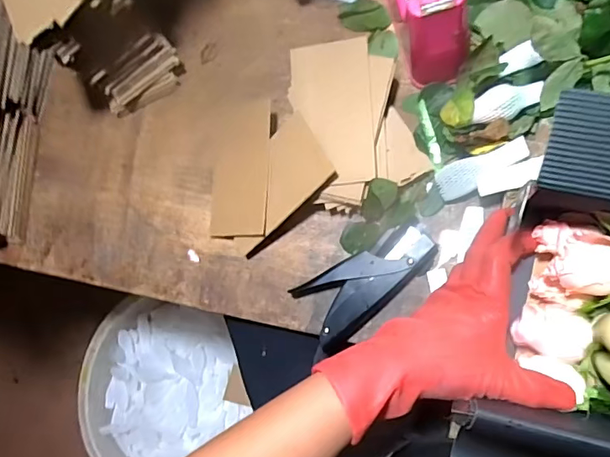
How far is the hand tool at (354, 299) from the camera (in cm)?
47.2
